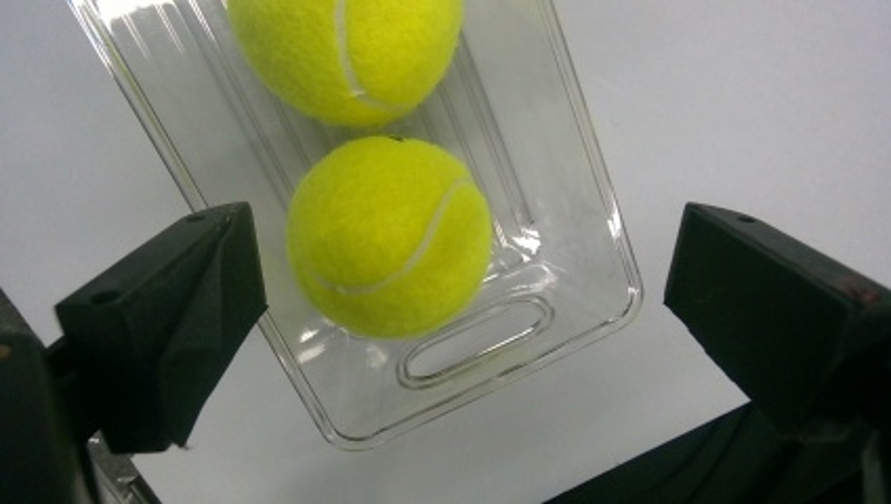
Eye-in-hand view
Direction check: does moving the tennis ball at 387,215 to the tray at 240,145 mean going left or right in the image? Left.
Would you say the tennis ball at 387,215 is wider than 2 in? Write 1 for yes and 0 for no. 1
